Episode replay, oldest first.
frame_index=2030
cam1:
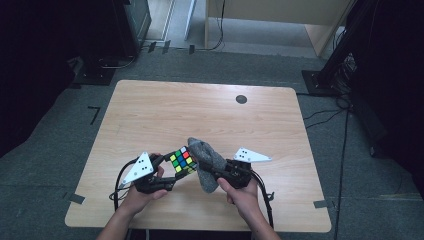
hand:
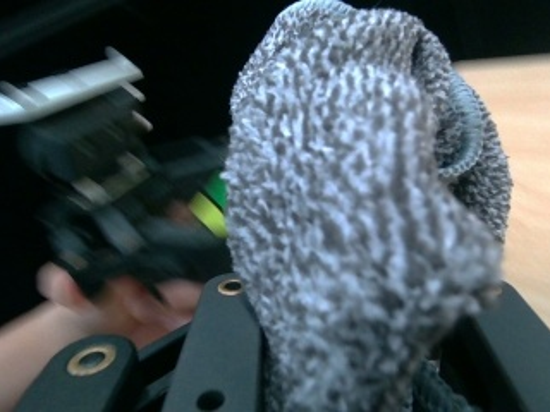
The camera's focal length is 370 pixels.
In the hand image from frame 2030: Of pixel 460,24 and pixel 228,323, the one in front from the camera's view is pixel 228,323.
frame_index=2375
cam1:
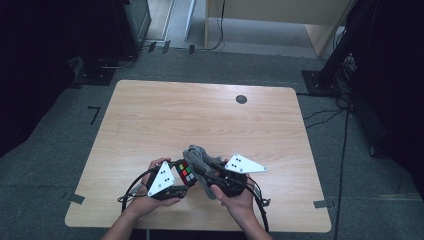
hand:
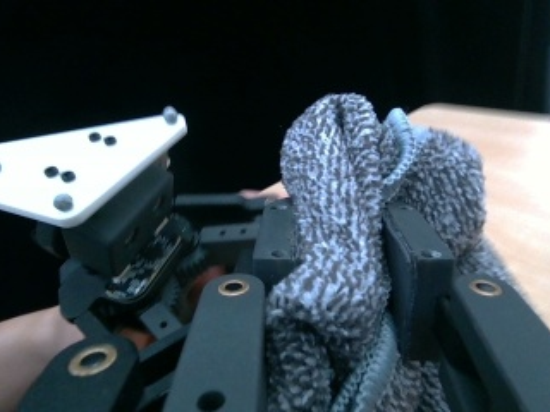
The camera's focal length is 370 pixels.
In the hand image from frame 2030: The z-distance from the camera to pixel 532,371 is 2.1 inches.
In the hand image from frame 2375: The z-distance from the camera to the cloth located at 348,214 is 3.0 inches.
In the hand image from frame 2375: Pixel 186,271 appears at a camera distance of 6.9 inches.
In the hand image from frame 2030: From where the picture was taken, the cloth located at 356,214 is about 2.2 inches away.
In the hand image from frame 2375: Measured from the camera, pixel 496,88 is 50.1 inches away.
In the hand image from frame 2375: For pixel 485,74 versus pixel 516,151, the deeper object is pixel 485,74.
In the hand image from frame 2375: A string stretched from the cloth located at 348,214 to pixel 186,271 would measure 4.6 inches.
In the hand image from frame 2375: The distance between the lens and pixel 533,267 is 10.9 inches.
